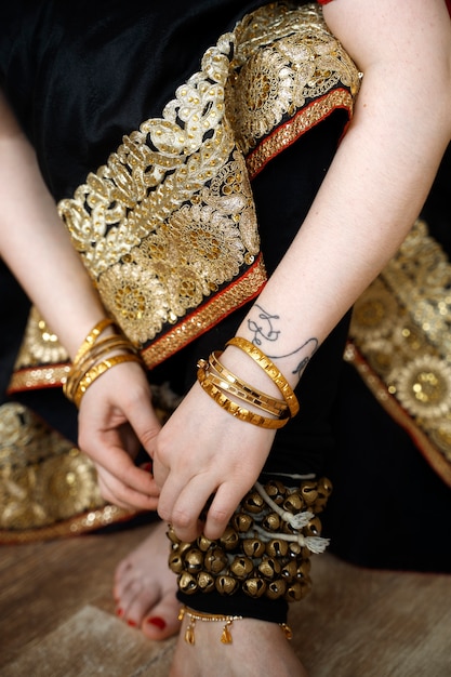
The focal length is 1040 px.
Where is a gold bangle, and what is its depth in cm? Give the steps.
Position in the image: (236, 407)
Edges: (197, 377), (276, 428)
Span in pixels = √((276 − 197)² + (428 − 377)²) = 94 px
Real span ≈ 6.3 cm
Depth = focal length × real span ÷ span in pixels = 1040 × 6.3 ÷ 94 = 69.7 cm
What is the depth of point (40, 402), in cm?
93.8
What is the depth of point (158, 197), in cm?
75.3
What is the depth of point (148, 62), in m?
0.739
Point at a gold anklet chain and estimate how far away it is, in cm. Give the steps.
Position in the image: (216, 620)
Edges: (178, 620), (292, 632)
Span in pixels = √((292 − 178)² + (632 − 620)²) = 115 px
Real span ≈ 8.2 cm
Depth = focal length × real span ÷ span in pixels = 1040 × 8.2 ÷ 115 = 74.2 cm
